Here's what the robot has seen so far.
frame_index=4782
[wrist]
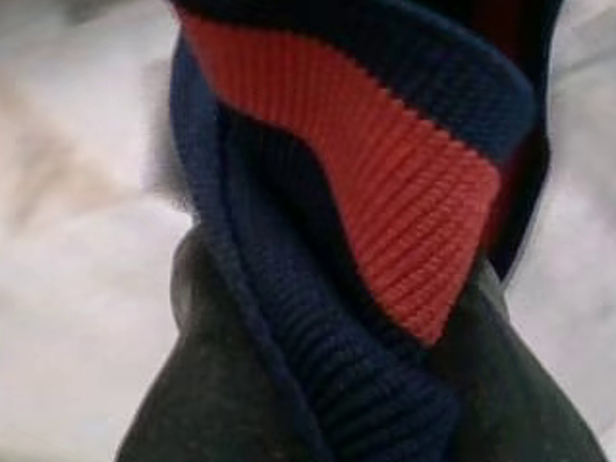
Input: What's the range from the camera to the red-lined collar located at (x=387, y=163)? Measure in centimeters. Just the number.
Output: 5.7
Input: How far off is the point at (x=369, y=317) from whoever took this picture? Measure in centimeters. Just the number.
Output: 6.3
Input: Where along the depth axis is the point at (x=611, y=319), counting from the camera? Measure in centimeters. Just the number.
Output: 81.1
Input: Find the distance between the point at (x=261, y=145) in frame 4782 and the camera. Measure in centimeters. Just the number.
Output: 6.3
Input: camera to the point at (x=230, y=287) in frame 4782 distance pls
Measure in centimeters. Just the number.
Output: 6.3
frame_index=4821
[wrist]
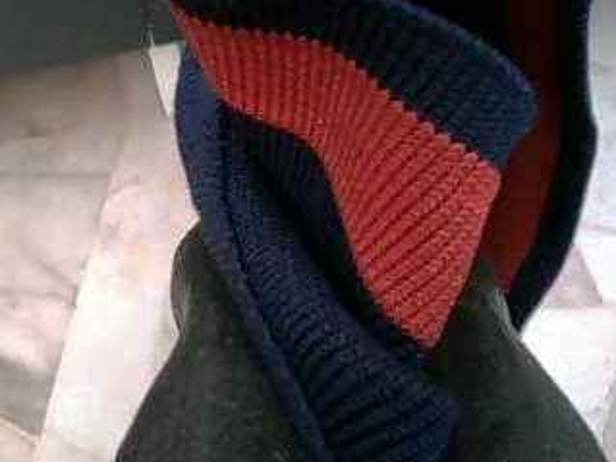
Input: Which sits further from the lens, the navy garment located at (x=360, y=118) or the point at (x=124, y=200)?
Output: point at (x=124, y=200)
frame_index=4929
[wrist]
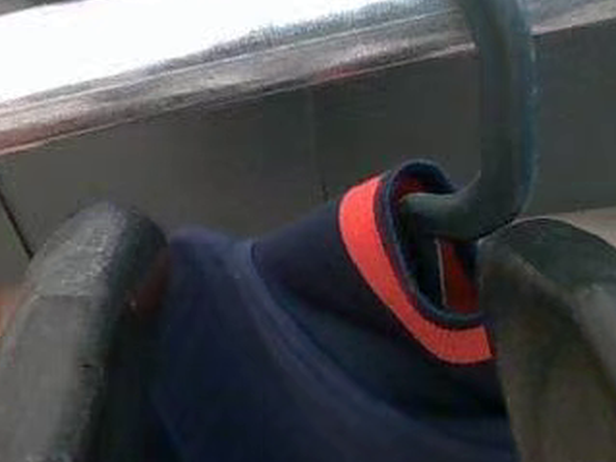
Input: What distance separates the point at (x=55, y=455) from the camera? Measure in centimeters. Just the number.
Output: 5.8
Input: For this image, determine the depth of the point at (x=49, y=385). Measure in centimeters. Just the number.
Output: 6.2
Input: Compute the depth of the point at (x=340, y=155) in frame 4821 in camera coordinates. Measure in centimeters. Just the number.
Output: 6.1
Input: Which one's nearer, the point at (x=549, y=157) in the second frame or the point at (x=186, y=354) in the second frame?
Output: point at (x=186, y=354) in the second frame
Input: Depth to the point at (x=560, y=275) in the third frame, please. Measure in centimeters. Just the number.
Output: 8.1
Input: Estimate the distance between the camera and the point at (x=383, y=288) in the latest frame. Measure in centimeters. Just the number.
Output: 13.2
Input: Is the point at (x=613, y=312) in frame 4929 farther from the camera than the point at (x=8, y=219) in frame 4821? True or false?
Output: false
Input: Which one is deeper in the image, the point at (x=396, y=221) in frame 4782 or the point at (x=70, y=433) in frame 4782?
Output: point at (x=70, y=433) in frame 4782
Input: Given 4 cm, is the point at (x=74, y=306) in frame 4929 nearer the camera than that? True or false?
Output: false
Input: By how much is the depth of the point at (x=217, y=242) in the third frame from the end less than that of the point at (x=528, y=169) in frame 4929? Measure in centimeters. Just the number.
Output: 4.6
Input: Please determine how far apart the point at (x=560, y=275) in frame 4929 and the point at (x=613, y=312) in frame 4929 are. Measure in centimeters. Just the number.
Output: 1.0
